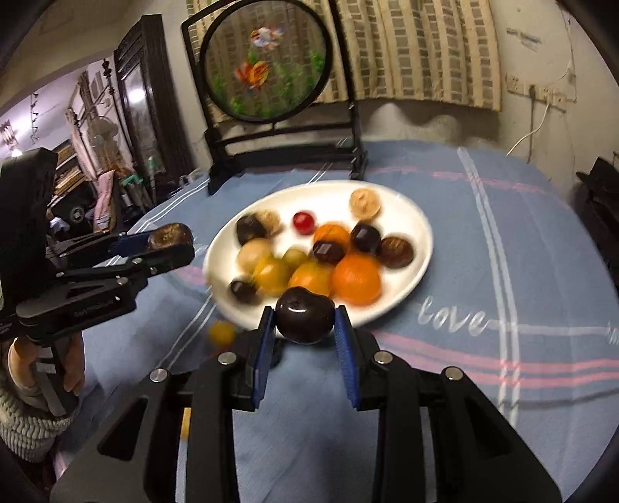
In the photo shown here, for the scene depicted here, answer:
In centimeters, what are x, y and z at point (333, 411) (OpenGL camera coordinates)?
(1.9, -11.4, -14.3)

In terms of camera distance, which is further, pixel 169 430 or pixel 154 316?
pixel 154 316

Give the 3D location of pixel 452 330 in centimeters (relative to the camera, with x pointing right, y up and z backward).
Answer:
(12.4, -6.6, -16.8)

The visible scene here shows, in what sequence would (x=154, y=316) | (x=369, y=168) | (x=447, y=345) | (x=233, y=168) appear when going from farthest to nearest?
(x=233, y=168) → (x=369, y=168) → (x=154, y=316) → (x=447, y=345)

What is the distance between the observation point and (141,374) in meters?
0.185

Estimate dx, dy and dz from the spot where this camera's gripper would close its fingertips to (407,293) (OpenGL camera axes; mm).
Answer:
(79, 5, -46)

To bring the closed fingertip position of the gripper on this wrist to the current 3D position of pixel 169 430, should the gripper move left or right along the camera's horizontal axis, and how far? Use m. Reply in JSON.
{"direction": "left", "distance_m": 0.040}

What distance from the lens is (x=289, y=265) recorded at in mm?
225

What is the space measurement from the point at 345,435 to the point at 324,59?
0.512 m

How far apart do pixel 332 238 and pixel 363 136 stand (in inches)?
38.27

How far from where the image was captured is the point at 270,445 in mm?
129

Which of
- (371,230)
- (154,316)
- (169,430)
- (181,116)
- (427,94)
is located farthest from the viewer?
(181,116)

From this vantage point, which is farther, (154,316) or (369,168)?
(369,168)

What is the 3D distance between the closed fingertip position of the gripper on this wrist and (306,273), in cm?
7.7

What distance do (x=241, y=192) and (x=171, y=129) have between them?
4.311 ft

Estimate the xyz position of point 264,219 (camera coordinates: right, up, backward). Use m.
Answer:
(-0.054, 0.042, -0.298)

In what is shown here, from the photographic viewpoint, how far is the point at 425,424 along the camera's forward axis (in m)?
0.110

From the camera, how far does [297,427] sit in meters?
0.139

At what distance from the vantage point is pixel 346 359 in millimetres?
80

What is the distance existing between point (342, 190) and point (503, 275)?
0.249m

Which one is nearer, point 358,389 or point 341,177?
point 358,389

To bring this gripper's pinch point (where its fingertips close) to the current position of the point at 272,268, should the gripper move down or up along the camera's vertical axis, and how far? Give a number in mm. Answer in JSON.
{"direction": "up", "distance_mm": 22}

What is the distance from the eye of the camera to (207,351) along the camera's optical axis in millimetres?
205

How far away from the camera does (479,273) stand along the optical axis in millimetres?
198

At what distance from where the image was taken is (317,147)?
1.467 ft

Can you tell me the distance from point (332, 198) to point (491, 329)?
272 mm

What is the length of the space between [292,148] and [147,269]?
41.6 centimetres
